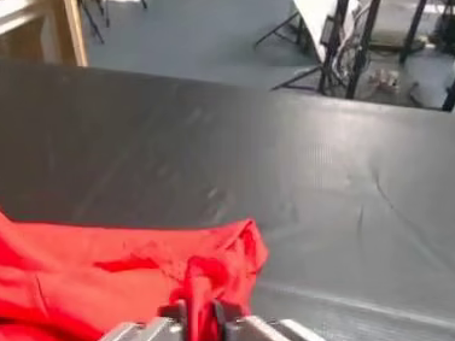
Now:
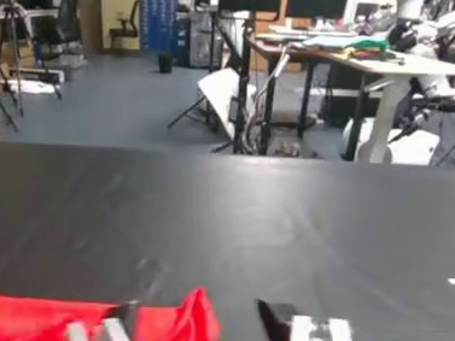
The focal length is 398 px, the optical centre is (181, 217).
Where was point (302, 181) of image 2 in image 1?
[373, 128]
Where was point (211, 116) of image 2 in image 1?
[303, 35]
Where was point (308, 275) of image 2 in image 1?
[355, 219]
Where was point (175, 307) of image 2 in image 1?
[234, 233]
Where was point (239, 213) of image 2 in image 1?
[304, 156]
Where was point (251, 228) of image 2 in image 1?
[312, 171]
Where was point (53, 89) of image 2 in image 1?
out of view
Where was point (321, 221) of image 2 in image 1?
[382, 170]
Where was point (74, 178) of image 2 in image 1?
[159, 110]
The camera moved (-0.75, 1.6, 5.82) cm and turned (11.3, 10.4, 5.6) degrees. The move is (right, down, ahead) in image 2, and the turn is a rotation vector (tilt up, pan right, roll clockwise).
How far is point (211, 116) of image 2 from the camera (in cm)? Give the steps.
In image 1: (303, 35)
Lens distortion: small
Corrected for the turn = (303, 35) rotated by (-11.3, -10.4, -5.6) degrees = (209, 121)
Parallax in y = 121 - 116 = 5 px, too small to triangulate
Depth by eye ~ 336.1 cm
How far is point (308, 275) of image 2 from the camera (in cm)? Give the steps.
In image 1: (355, 219)
Lens distortion: small
Corrected for the turn = (355, 219) rotated by (-11.3, -10.4, -5.6) degrees = (280, 283)
Parallax in x = 280 - 308 = -28 px
Pixels from centre = 280 - 181 = 99 px
Depth = (focal length * move right - pixels from centre * move ahead) / parallax = (398 * (-0.75) - 99 * 5.82) / (-28) = (-298.5 - 576.18) / (-28) = -874.68 / (-28) = 31.2 cm
